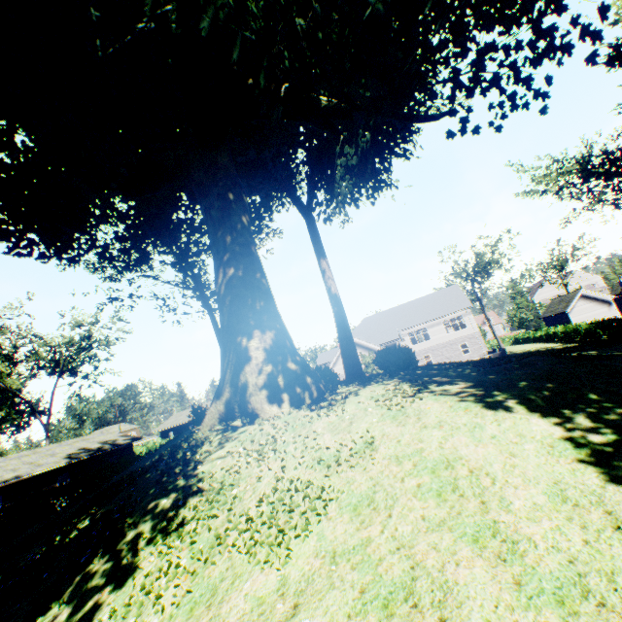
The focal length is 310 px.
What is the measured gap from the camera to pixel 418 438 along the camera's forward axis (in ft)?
19.3

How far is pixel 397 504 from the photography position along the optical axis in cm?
444

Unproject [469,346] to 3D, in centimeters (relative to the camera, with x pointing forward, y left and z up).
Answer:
(4250, -2171, -485)

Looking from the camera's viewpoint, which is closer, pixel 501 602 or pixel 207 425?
pixel 501 602

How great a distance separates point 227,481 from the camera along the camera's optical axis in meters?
6.32

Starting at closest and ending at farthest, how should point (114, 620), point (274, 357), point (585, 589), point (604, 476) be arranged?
1. point (585, 589)
2. point (604, 476)
3. point (114, 620)
4. point (274, 357)

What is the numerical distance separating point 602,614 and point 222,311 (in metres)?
10.1

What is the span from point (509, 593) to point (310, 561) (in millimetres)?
2205

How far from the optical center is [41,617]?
5086 mm

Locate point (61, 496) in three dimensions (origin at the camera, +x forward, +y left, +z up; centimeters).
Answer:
(2056, 1648, -1224)

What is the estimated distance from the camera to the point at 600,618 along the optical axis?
8.02 ft

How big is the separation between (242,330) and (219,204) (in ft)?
14.9

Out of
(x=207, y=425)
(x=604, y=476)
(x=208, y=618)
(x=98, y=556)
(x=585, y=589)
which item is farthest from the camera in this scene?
(x=207, y=425)

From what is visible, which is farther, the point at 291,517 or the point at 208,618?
the point at 291,517

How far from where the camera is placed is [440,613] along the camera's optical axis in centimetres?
279

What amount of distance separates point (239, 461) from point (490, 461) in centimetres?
496

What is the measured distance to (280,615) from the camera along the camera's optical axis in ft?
10.8

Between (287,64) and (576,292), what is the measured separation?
164 feet

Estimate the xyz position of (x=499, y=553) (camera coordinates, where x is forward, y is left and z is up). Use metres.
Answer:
(3.26, -1.97, -2.54)

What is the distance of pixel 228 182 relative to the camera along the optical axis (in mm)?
11172

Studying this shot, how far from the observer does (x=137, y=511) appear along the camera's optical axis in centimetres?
708

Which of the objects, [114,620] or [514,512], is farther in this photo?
[114,620]

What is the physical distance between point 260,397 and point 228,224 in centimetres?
602
